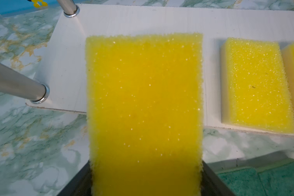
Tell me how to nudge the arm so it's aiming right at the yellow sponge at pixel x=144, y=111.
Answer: 1 mm to the right and 43 mm up
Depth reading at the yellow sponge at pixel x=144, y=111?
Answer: about 75 mm
